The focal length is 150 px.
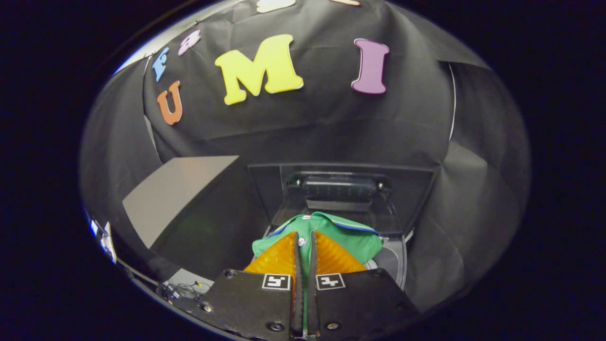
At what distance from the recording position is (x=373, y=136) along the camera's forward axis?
600 millimetres

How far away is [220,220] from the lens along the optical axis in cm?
28.5

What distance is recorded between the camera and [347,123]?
0.58 m

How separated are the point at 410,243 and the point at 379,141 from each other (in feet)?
2.24

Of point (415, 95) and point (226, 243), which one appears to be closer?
point (226, 243)

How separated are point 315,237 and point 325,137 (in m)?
0.57

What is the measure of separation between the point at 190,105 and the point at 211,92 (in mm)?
194

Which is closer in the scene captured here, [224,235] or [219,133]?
[224,235]

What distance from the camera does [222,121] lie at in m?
0.62

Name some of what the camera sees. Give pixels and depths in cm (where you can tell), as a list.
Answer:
- big grey box (175,194)
- green shirt (350,234): 14.5 cm
- small white button (301,242): 12.4 cm
- washing machine lid (341,189)

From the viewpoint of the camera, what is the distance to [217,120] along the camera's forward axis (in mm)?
611

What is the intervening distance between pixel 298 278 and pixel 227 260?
33.8cm

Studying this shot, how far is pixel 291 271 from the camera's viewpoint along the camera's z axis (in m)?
0.08

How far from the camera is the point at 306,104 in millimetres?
545

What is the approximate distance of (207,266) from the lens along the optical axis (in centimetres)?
20.8

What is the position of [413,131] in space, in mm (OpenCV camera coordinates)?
(436, -192, 491)

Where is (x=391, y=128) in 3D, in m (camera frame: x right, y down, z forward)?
(0.357, -0.216, 0.552)
